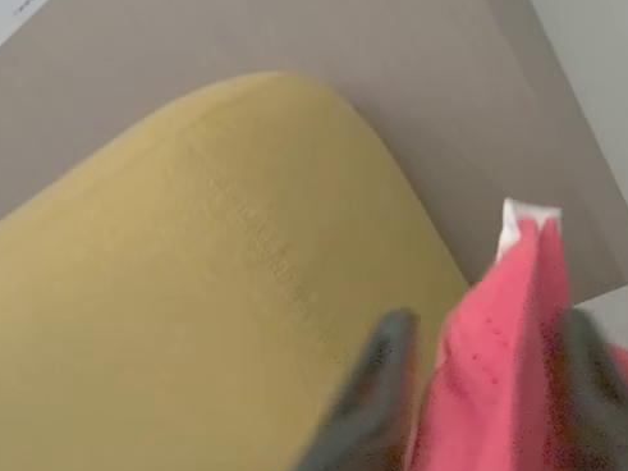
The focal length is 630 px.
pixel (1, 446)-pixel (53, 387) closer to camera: Pixel (53, 387).
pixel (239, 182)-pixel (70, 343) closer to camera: Pixel (239, 182).
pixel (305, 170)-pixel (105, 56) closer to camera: Pixel (305, 170).
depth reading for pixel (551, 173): 73.1 cm.
